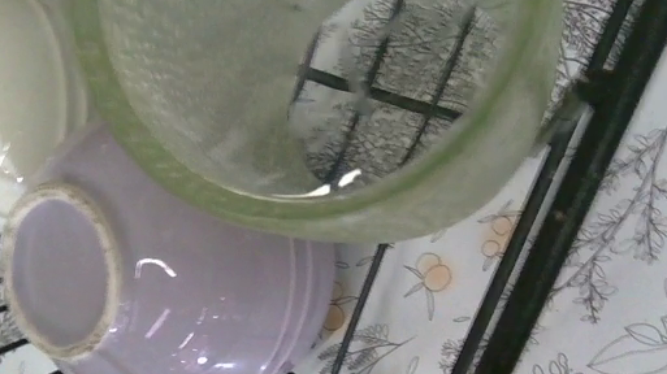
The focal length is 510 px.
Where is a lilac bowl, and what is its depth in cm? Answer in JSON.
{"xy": [173, 308], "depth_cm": 14.0}
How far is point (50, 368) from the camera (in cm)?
28.7
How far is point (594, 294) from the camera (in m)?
0.170
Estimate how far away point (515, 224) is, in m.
0.179
